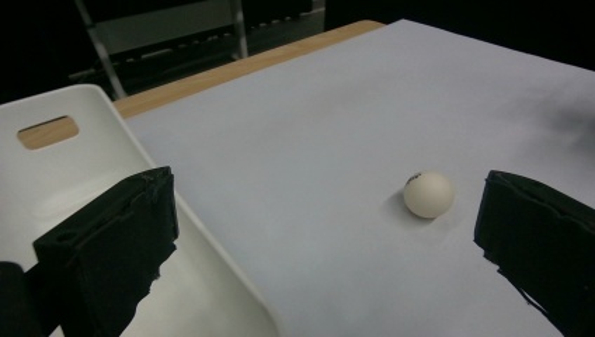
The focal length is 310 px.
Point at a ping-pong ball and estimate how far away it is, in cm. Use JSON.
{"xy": [428, 193], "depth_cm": 24.4}
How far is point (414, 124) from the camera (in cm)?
37.2
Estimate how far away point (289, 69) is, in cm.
48.4
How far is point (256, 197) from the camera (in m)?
0.287
